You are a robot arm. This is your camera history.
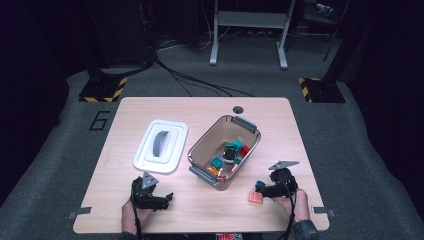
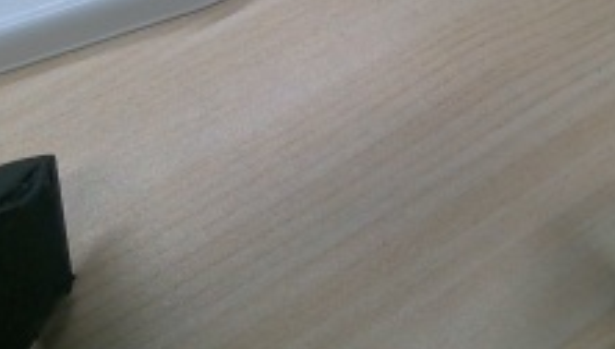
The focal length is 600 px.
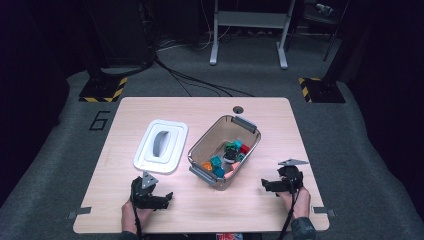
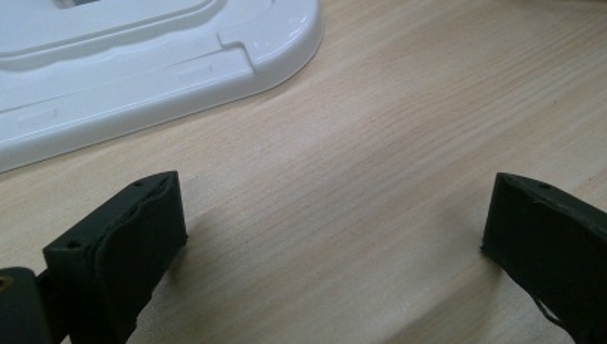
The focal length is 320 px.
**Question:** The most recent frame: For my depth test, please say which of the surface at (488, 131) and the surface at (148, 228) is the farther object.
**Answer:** The farther one is the surface at (488, 131).

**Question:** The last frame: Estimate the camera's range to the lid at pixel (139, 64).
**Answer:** I'd say 11.8 centimetres.

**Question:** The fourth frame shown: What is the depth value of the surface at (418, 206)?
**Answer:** 10.2 centimetres from the camera.

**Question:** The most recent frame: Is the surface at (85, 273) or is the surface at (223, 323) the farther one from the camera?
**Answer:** The surface at (223, 323) is deeper.

